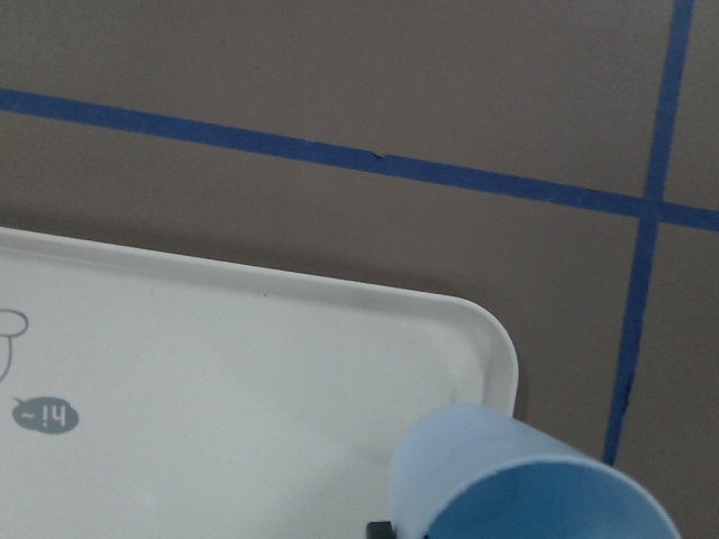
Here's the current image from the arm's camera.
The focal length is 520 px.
I'd like the distance from the camera to the spot at (639, 80). I need it in mm.
Roughly 251 mm.
From the camera, how far is the spot at (401, 89)? I need it in mm.
Roughly 244 mm.
how far away is the spot at (284, 93) from the spot at (639, 80)
I need it in mm.
Roughly 170 mm.
Tell me the distance from the viewpoint to the spot at (308, 439). I need it in mm.
Roughly 235 mm.
